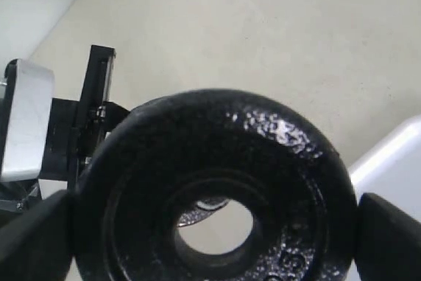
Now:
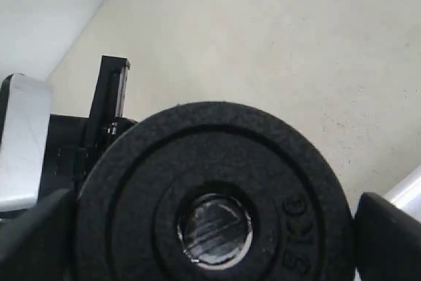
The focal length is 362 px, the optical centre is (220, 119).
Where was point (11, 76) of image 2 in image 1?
[15, 61]
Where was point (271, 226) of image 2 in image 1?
moved
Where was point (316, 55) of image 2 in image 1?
[285, 50]
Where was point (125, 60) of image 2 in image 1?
[113, 49]
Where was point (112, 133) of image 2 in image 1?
[101, 115]
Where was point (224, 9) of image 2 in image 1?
[199, 4]
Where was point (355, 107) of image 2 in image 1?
[318, 97]
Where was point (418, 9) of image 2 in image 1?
[374, 12]
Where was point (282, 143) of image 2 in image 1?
moved
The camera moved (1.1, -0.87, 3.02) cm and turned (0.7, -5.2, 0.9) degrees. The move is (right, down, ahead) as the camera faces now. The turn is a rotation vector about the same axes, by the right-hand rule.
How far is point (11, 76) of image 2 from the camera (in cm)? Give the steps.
Match in image 1: (15, 61)
Lens distortion: small
Corrected for the turn = (15, 61) rotated by (-0.7, 5.2, -0.9) degrees = (56, 71)
Shift in x = 56 - 11 = 45 px
Pixels from centre = 56 - 220 = -164 px
Depth = (focal length × move right - pixels from centre × move ahead) / shift = (362 × 1.1 - (-164) × 3.02) / 45 = (398.2 - (-495.28)) / 45 = 893.48 / 45 = 19.9 cm
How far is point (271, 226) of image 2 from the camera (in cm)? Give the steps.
Match in image 1: it moved, so can't triangulate
Depth by eye ≈ 9.5 cm
